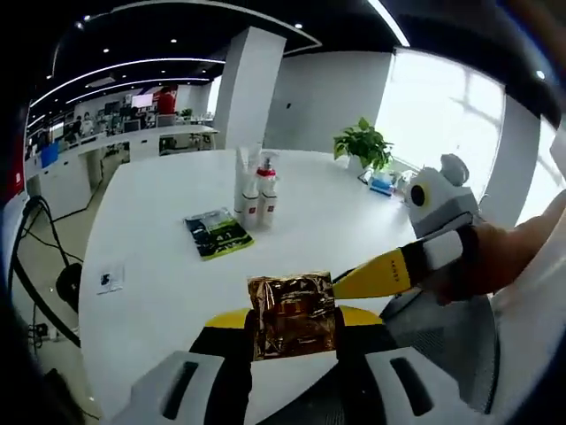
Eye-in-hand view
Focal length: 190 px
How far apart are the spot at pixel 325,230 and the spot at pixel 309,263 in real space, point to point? Around 14.0 cm
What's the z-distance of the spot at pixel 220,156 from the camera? Around 90.3 cm
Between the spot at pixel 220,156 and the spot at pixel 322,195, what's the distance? Around 59.9 cm
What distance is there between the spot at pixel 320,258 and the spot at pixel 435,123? Around 241.7 cm
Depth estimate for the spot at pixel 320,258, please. Around 37.6 cm
